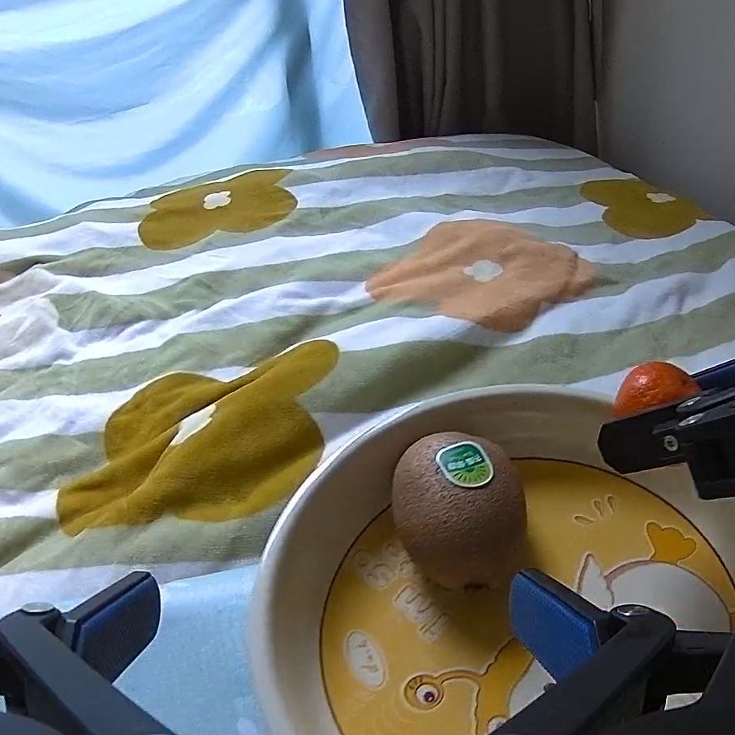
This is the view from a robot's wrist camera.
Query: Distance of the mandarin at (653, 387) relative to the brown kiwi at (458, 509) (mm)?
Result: 81 mm
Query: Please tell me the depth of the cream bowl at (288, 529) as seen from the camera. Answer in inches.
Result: 8.2 in
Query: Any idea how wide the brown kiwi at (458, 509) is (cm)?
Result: 4.9 cm
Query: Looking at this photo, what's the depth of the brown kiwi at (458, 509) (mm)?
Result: 200 mm
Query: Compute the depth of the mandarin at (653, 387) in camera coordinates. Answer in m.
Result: 0.183 m
